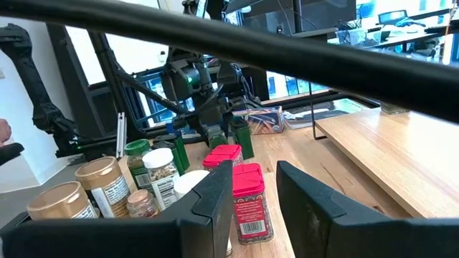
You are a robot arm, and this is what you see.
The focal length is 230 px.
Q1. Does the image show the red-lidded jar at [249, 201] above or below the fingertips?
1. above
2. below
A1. 2

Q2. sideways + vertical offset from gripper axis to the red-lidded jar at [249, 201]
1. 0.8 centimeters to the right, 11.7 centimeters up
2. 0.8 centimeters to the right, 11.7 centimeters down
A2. 2

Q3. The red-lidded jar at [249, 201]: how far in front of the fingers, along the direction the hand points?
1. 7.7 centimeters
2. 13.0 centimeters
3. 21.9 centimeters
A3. 2

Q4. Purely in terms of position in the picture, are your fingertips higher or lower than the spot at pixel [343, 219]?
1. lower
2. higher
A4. 2

